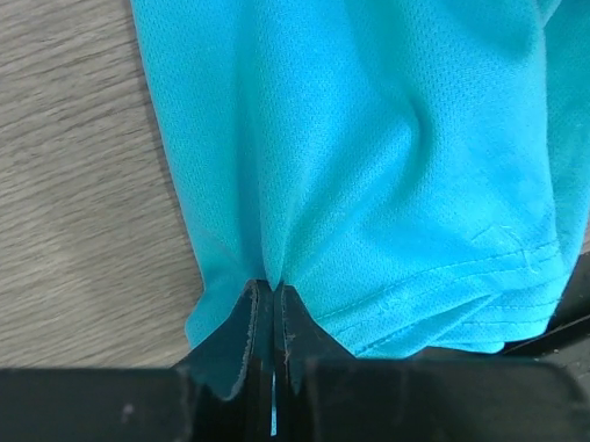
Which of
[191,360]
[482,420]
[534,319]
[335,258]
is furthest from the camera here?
[534,319]

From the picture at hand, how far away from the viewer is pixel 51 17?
0.476 ft

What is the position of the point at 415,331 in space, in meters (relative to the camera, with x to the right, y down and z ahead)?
(0.047, 0.043, 0.177)

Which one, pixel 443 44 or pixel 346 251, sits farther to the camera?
pixel 346 251

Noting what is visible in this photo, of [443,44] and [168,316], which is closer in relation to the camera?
[443,44]

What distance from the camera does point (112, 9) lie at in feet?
0.486

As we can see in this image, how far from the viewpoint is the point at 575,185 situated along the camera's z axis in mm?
178

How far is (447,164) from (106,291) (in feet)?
0.419

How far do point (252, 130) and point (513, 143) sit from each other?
0.084 m

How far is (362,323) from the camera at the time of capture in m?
0.166

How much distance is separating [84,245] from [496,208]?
0.145m

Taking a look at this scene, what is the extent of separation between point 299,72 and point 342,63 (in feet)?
0.049

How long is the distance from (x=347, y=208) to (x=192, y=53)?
7.0 centimetres

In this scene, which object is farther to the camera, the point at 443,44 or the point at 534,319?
the point at 534,319

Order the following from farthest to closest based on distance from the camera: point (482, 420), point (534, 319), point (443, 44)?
point (534, 319) > point (443, 44) > point (482, 420)

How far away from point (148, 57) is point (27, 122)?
0.047 meters

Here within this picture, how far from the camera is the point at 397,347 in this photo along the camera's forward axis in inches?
7.02

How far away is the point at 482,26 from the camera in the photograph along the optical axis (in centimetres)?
13.8

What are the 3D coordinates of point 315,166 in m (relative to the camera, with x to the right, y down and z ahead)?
(0.006, -0.017, 0.147)

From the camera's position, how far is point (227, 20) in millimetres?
144

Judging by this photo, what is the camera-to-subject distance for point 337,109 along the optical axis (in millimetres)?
146

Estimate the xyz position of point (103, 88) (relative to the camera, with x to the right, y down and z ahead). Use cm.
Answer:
(-6.4, -4.4, 15.2)

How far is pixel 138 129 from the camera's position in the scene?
0.157 metres
